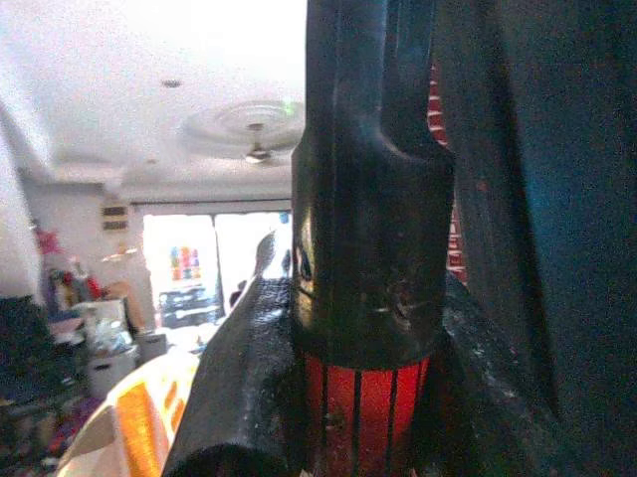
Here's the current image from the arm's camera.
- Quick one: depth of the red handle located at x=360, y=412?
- 6.1 cm
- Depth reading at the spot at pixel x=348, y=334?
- 5.8 cm
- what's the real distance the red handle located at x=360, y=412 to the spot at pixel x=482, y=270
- 55.0 cm
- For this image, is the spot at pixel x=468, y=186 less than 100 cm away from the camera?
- yes
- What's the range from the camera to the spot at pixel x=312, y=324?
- 6.0 cm
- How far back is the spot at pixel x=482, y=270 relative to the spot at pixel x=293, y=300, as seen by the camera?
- 50.3 cm
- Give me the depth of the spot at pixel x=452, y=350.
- 5.9 cm
